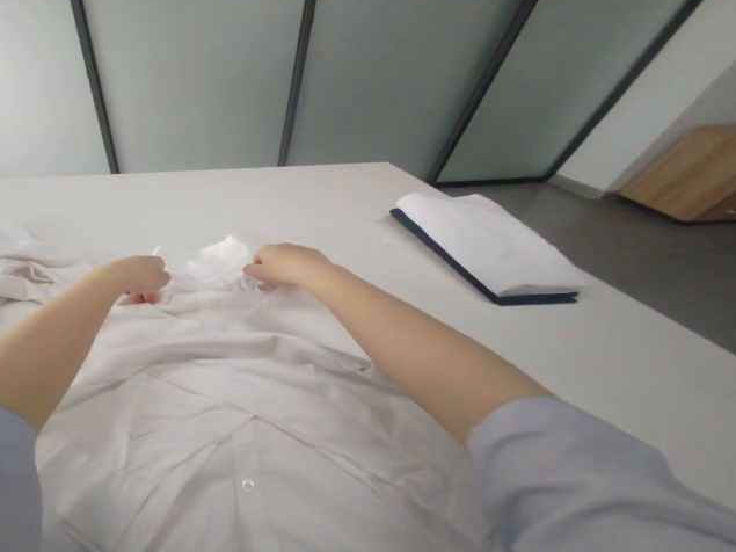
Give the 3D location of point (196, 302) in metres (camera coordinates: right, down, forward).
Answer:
(-0.210, 0.051, 0.448)

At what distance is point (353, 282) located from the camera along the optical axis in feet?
1.34

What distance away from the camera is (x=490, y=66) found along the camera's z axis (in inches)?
86.91

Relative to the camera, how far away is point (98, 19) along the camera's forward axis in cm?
114.7

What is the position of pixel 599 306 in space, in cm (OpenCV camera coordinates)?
(28.1, 5.1, 68.7)

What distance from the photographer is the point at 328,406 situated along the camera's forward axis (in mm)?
394

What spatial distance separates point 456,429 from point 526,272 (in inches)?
15.31

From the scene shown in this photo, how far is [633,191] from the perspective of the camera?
11.318 ft

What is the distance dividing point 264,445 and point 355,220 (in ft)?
1.90

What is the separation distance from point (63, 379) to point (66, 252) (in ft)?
1.19

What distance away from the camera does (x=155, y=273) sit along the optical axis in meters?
0.39

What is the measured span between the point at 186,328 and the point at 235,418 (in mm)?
153

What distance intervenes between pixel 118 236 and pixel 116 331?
29.3cm

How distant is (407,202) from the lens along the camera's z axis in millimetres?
799

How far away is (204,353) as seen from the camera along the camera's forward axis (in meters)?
0.38

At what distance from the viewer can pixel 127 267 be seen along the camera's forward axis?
337mm

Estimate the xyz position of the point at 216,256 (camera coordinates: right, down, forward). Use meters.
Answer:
(-0.220, -0.039, 0.542)

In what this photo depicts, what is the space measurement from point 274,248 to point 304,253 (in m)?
0.04
